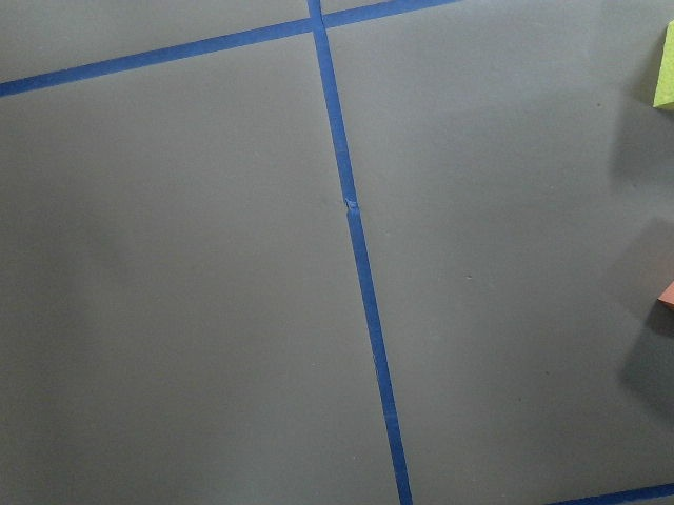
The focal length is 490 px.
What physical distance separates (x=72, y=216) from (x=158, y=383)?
0.146 metres

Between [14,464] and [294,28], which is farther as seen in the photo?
[14,464]

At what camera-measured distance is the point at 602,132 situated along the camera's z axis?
35.5 cm

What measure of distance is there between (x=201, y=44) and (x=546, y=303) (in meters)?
0.321

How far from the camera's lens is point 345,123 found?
0.362 m

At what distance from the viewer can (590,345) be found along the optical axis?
370 mm

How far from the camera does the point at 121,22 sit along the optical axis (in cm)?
36.2

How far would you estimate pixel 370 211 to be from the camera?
368 millimetres

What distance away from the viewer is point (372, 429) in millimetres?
383

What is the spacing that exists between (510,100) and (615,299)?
0.550 feet

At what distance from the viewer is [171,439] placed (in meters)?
0.389

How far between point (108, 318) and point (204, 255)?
0.092 meters

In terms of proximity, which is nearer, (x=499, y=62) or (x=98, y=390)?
(x=499, y=62)

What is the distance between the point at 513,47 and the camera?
352 mm

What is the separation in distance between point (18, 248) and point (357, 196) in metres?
0.266

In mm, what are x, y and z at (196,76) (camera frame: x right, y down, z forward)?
(-105, -133, 363)

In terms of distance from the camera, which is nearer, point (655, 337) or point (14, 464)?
point (655, 337)

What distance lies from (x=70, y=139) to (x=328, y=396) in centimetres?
27.8

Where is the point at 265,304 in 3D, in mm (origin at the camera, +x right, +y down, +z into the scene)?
(-55, 38, 377)

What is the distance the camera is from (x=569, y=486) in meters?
0.381

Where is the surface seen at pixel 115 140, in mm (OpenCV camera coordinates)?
(-168, -87, 370)
